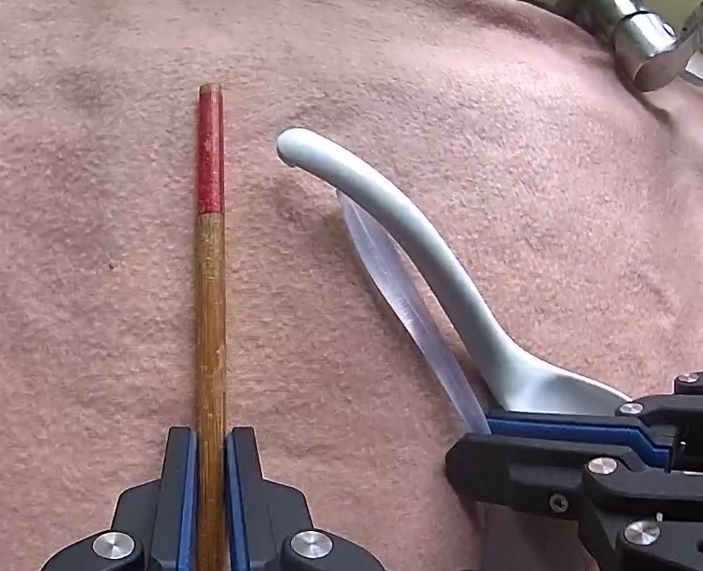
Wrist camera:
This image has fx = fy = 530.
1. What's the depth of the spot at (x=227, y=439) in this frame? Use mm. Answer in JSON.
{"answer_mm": 115}
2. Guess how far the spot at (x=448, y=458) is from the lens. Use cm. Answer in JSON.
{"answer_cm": 14.0}
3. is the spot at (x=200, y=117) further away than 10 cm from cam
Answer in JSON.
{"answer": true}
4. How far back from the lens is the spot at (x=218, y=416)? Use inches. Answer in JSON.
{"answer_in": 4.8}
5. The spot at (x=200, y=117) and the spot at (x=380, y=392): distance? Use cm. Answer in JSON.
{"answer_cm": 9.8}
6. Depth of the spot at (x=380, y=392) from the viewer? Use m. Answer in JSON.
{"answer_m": 0.142}
